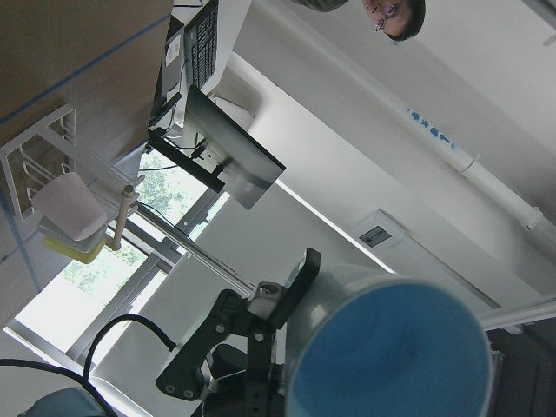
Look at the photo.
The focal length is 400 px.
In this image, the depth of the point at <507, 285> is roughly 2.58 m.
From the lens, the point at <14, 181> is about 0.65 m away.
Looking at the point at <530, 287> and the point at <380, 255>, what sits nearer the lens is the point at <530, 287>.
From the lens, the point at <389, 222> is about 2.65 m away.
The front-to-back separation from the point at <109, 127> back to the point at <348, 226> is 2.13 m.
